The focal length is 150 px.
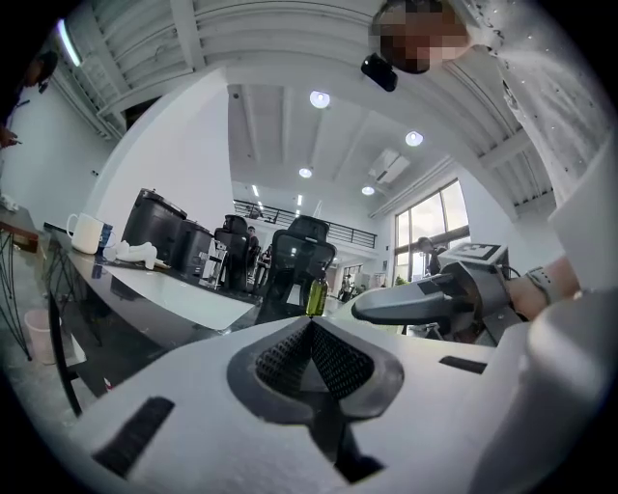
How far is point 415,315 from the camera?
12.5 cm

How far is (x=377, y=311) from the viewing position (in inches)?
5.74
